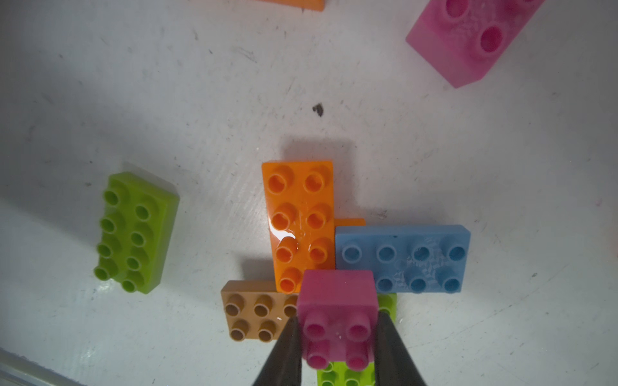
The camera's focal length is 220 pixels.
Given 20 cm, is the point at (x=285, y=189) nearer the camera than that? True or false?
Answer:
true
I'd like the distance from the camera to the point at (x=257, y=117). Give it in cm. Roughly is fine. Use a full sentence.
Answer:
The point at (x=257, y=117) has a depth from the camera of 11 cm.
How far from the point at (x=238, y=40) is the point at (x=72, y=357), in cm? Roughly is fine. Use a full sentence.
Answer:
Taking depth into account, the point at (x=72, y=357) and the point at (x=238, y=40) are 24 cm apart.
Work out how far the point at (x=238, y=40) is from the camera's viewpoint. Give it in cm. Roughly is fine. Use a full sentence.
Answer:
The point at (x=238, y=40) lies at roughly 10 cm from the camera.
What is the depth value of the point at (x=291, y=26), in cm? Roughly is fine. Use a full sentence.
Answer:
The point at (x=291, y=26) lies at roughly 10 cm from the camera.
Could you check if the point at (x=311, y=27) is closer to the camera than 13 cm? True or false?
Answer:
true
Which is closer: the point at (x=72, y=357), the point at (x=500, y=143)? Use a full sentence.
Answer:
Comparing how far the point at (x=72, y=357) and the point at (x=500, y=143) are from the camera, the nearer is the point at (x=500, y=143).
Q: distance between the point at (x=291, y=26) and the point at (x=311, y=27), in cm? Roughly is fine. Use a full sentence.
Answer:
The distance separating the point at (x=291, y=26) and the point at (x=311, y=27) is roughly 1 cm.
